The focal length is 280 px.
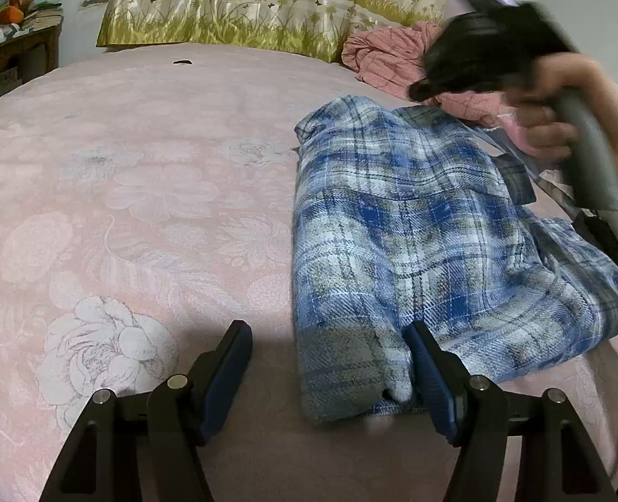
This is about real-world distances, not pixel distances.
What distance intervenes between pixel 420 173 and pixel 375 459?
159 mm

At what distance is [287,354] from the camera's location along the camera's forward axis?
0.398ft

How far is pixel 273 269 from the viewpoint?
15.6 cm

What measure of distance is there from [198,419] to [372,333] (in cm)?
7.0

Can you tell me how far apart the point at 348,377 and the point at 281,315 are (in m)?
0.05

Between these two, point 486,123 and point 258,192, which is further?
point 486,123

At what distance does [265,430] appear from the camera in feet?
0.30

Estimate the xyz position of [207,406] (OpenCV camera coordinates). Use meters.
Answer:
(-0.029, 0.043, 0.066)

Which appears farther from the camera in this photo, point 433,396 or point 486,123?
point 486,123

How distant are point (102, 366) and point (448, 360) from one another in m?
0.14

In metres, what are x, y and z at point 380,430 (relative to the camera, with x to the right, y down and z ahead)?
(0.030, 0.078, 0.101)

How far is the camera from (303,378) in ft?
0.34

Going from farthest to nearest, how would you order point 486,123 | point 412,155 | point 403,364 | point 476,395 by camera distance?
point 486,123, point 412,155, point 403,364, point 476,395

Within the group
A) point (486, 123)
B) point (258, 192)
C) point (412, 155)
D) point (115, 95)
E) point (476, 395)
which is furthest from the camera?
point (486, 123)

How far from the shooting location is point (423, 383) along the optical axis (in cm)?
8.6

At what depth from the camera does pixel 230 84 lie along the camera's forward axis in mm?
465

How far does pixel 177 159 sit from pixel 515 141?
0.84 meters

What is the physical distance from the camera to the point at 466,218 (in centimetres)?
14.0

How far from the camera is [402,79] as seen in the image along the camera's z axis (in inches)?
33.49

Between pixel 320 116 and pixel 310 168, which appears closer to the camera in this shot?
pixel 310 168

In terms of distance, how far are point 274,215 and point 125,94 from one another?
41.6 centimetres

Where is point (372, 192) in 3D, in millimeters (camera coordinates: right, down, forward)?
(36, -34, 157)

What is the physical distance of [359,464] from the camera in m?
0.09
